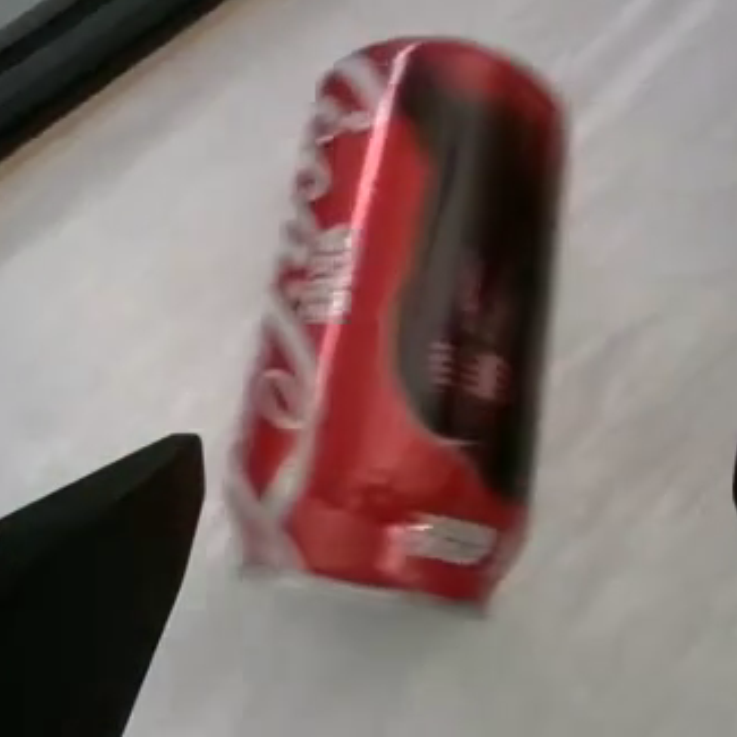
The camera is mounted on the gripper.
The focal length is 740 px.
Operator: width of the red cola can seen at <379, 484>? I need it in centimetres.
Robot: 5.7cm
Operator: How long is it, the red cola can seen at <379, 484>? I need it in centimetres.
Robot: 11.1cm
